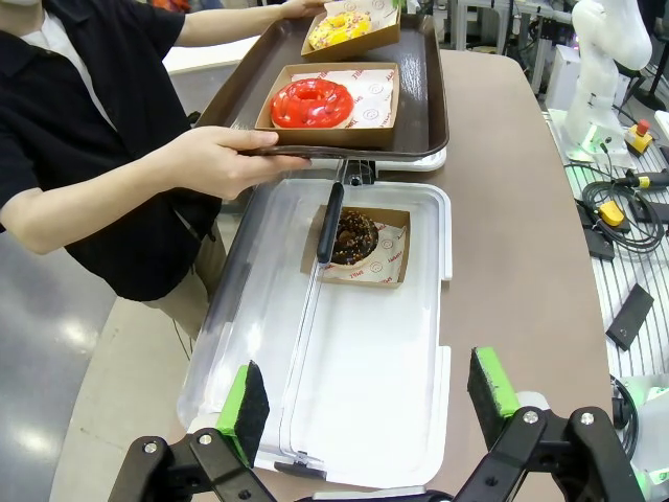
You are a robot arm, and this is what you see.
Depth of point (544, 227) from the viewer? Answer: Roughly 0.564 m.
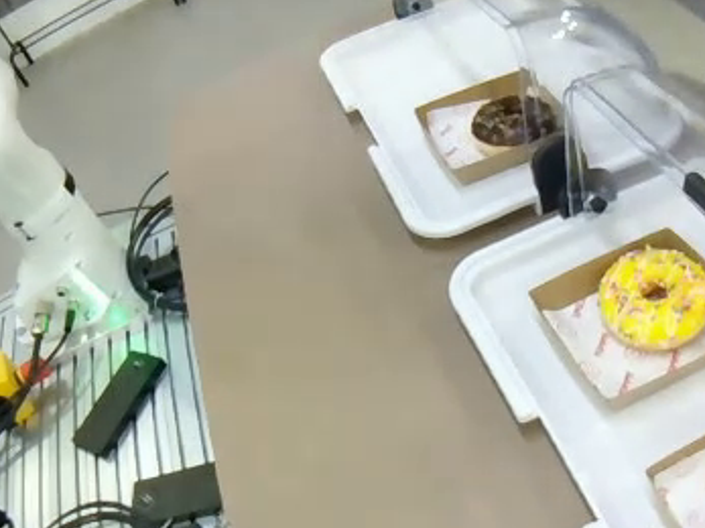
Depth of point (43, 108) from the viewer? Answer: Roughly 3.570 m.
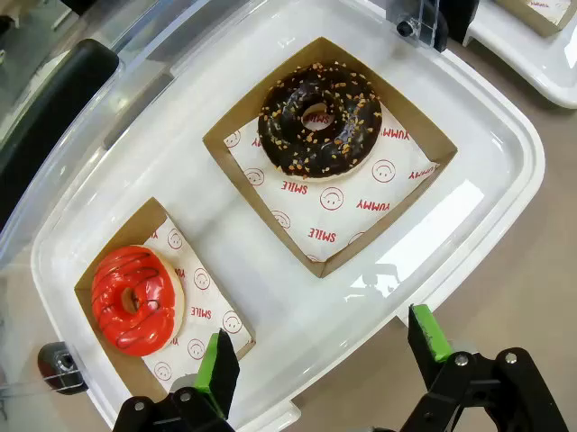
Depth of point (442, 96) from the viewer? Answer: Roughly 0.222 m.
